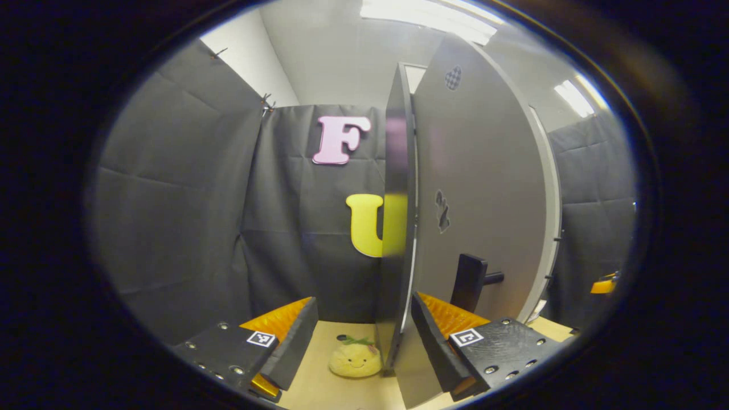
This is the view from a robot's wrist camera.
Measured from the camera, the surface at x=242, y=120 is 75.6 cm away.
The picture puts the surface at x=322, y=102 at a depth of 242.2 cm.
The actual distance between the surface at x=252, y=247 and the surface at x=225, y=177 is close to 42.8 cm.
The surface at x=225, y=177 sits 67.8 cm from the camera.
The Euclidean distance from the surface at x=310, y=282 to the surface at x=362, y=125 measures 103.2 cm.
Of the pair the surface at x=362, y=125 and the surface at x=252, y=247, the one farther out is the surface at x=362, y=125.
The range from the camera to the surface at x=310, y=282 is 85.1 cm.
The distance from the camera to the surface at x=433, y=222 is 30.3 cm.
